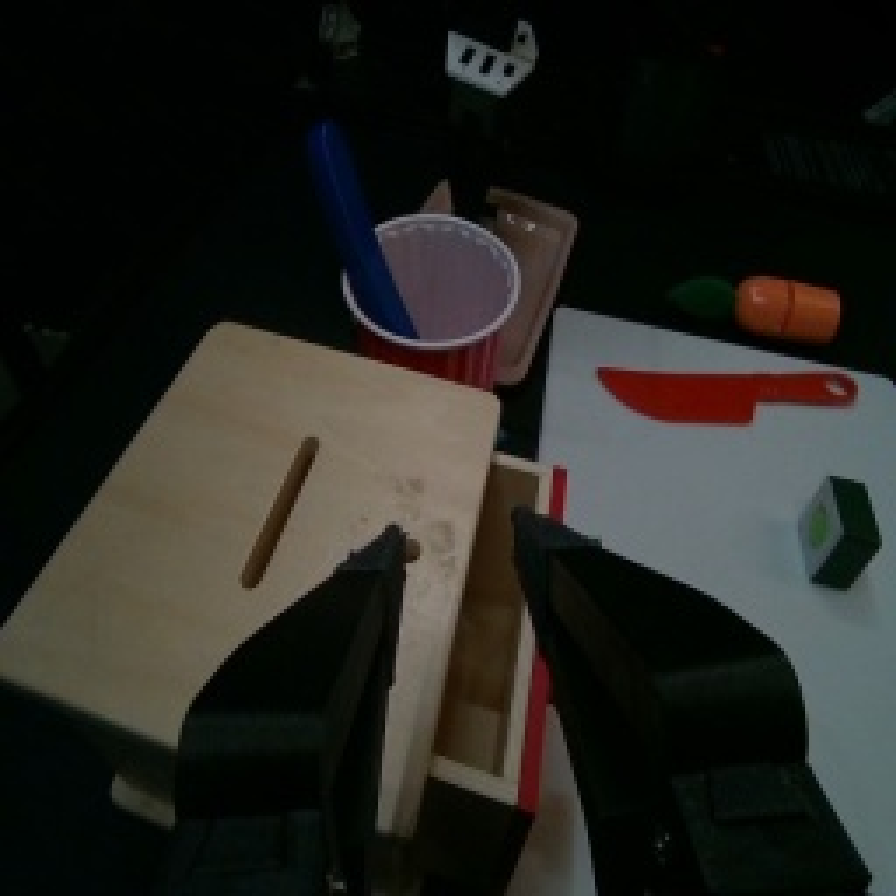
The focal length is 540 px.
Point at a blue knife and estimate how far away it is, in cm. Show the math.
Position in the image: (344, 194)
Edges: (339, 237), (371, 225)
Size in pixels = sqrt((371 - 339)^2 + (237 - 225)^2) = 34 px
Actual size: about 1.9 cm
Depth = focal length * actual size / size in pixels = 540 * 1.9 / 34 = 30.2 cm
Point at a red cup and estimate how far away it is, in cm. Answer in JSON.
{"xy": [449, 278], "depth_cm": 34.0}
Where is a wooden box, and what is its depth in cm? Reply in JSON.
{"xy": [250, 495], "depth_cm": 21.0}
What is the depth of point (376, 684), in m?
0.12
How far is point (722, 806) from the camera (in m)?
0.07
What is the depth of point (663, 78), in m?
0.52
